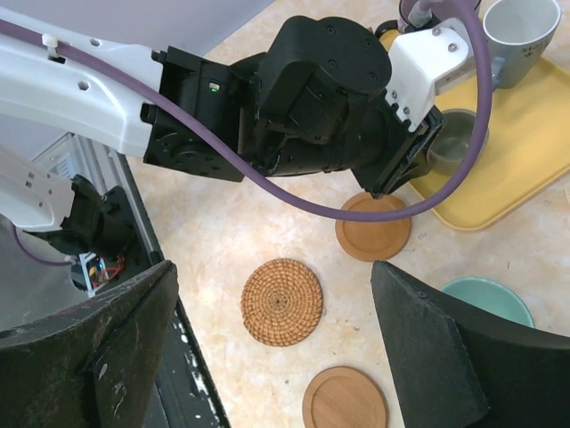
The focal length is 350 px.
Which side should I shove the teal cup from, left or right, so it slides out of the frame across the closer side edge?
left
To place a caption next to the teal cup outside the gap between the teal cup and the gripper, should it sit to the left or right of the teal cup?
right
